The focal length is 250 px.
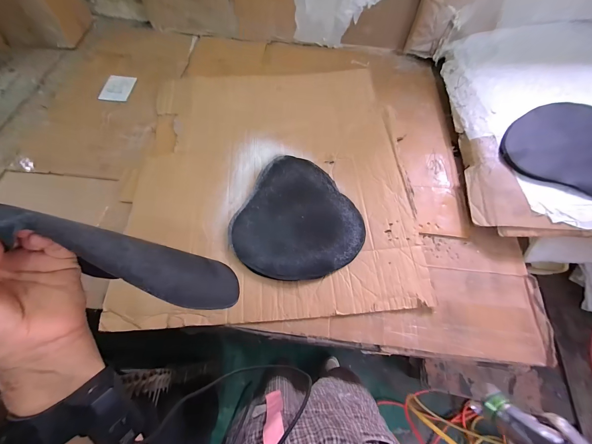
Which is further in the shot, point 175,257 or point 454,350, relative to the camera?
point 454,350

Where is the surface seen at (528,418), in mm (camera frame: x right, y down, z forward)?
(214, 182, 233)

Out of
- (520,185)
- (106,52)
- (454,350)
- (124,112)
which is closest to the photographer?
(454,350)

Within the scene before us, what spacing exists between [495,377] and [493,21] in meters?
1.429

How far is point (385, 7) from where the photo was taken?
980 mm

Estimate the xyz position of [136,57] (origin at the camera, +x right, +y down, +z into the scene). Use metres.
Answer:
(-0.644, -0.663, 1.022)

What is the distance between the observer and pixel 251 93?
35.61 inches

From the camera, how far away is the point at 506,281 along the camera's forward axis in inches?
25.45

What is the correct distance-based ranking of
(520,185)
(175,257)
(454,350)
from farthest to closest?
1. (520,185)
2. (454,350)
3. (175,257)

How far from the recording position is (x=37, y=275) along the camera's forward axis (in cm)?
22.0

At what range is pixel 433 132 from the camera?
87.5cm

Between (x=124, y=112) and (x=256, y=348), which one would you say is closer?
(x=124, y=112)

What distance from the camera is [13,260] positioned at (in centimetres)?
21.5

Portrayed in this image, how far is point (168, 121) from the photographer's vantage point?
0.863 meters

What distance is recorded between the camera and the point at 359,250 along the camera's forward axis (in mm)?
669

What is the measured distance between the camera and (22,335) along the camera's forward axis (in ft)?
0.627

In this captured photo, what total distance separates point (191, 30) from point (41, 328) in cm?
128.4

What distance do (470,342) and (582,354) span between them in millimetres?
1086

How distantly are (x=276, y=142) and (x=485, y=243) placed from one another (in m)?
0.677

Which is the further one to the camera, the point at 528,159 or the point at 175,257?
the point at 528,159

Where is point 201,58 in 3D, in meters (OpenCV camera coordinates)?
(-0.392, -0.679, 1.051)

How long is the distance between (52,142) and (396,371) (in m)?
1.643

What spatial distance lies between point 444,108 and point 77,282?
1128 millimetres
